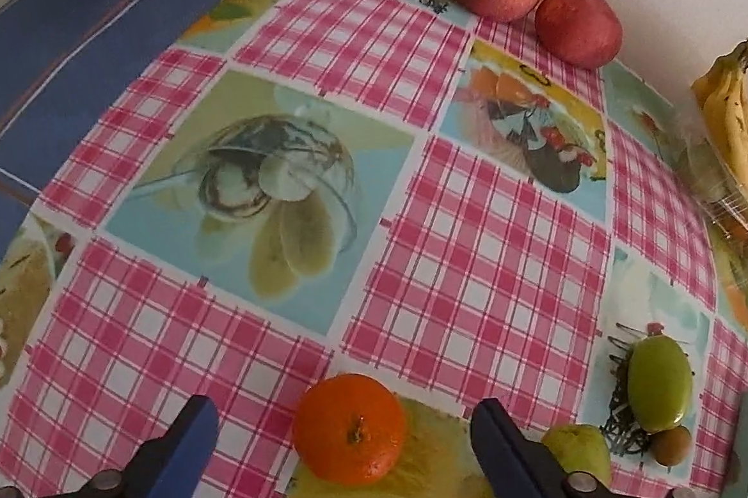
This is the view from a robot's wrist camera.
**Question:** A sideways reach starts at the tangerine at (350,427) and ends at the green fruit at (659,387). Which image direction is that, left or right?
**Answer:** Right.

**Question:** From the viewpoint of someone standing in front of the camera but facing toward the lens, on which side, right or left, does the green fruit at (659,387) sit relative to the tangerine at (350,427)?
**Answer:** Left.

